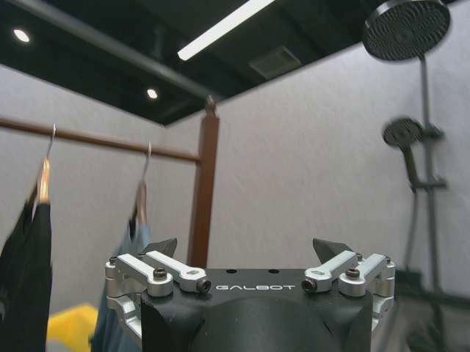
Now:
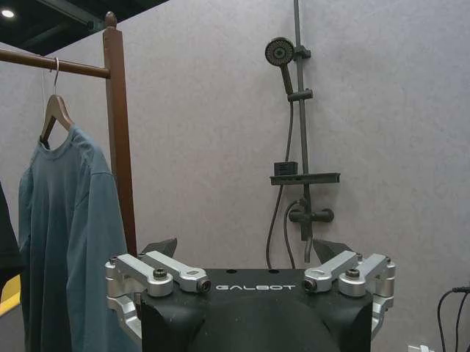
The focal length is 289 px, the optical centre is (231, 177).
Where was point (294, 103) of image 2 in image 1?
[420, 192]
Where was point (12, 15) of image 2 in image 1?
[155, 95]
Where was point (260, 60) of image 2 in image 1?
[375, 140]
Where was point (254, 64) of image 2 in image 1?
[366, 143]
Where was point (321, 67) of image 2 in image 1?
[460, 151]
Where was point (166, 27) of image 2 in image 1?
[272, 103]
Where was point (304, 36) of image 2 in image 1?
[435, 113]
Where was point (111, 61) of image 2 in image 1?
[203, 147]
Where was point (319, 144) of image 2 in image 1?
[457, 251]
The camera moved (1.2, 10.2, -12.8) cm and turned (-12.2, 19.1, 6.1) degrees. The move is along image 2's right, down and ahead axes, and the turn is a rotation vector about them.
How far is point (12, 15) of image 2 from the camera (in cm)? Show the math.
Same point in image 1: (155, 95)
Lens distortion: small
Corrected for the turn = (155, 95) rotated by (12.2, -19.1, -6.1) degrees = (7, 17)
Parallax in x = 7 - 12 = -5 px, too small to triangulate
Estimated depth ≈ 451.6 cm
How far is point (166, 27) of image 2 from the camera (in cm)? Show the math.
Same point in image 1: (272, 103)
Lens distortion: small
Corrected for the turn = (272, 103) rotated by (12.2, -19.1, -6.1) degrees = (161, 31)
Parallax in x = 161 - 166 = -5 px, too small to triangulate
Estimated depth ≈ 169.0 cm
